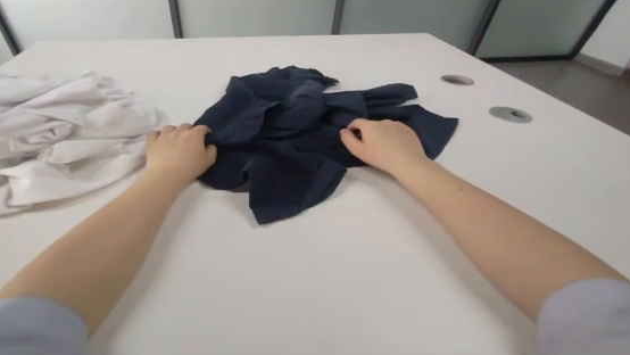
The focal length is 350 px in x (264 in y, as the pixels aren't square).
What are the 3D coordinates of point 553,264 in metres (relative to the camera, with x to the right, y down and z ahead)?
(0.199, 0.089, 0.375)

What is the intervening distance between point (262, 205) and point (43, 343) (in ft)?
0.790

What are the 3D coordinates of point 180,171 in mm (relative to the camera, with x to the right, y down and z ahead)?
(-161, -7, 424)

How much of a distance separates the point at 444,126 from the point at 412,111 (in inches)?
2.50

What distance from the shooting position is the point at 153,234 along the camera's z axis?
1.308ft

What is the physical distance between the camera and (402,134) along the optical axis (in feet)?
1.610

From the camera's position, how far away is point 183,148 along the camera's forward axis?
445 millimetres

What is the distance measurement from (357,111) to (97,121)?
40.6cm

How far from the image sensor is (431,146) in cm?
59.4

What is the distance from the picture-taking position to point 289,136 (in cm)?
54.5

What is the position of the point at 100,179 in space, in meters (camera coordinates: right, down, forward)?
(-0.284, 0.008, 0.456)

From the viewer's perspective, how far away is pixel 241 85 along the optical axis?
0.653 metres

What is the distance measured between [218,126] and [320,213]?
236 mm

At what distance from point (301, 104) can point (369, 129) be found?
137mm

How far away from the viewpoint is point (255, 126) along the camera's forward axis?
0.539m

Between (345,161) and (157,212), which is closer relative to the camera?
(157,212)

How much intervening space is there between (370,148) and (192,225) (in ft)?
0.848

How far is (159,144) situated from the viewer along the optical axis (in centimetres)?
45.9

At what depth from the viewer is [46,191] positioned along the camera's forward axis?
0.423m
